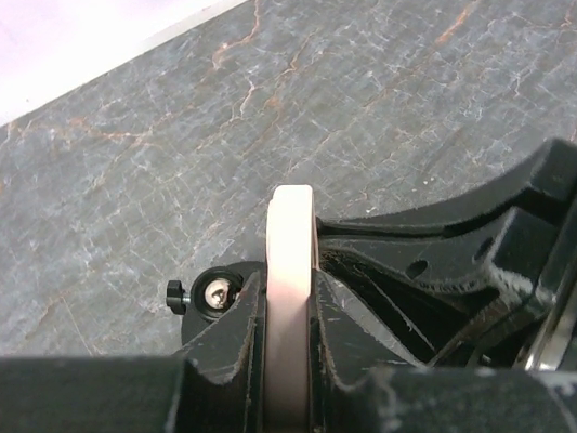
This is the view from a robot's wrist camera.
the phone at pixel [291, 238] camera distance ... 0.121 metres
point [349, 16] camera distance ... 0.469 metres
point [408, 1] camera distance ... 0.469 metres
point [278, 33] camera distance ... 0.470 metres
